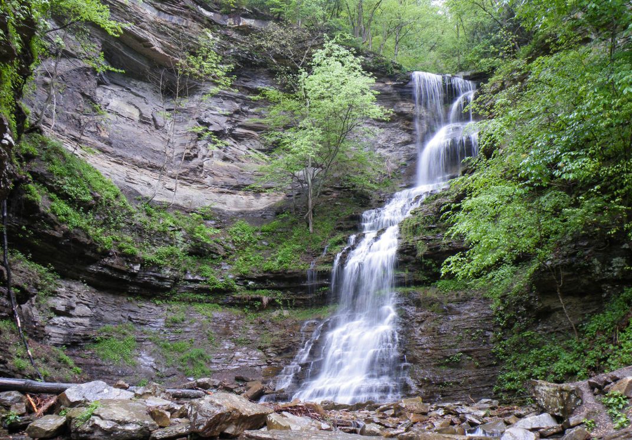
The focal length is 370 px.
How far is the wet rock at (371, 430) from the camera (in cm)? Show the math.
Edges: (358, 432), (381, 432)
Real size ≈ 37.9 cm
Apparent size = 381 - 358 = 23 px
Depth = focal length · real size / apparent size = 370 · 37.9 / 23 = 609.7 cm
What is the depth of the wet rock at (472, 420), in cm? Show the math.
Edges: (463, 416), (482, 422)
Real size ≈ 35.9 cm
Apparent size = √((482 - 463)² + (422 - 416)²) = 20 px
Depth = focal length · real size / apparent size = 370 · 35.9 / 20 = 664.1 cm
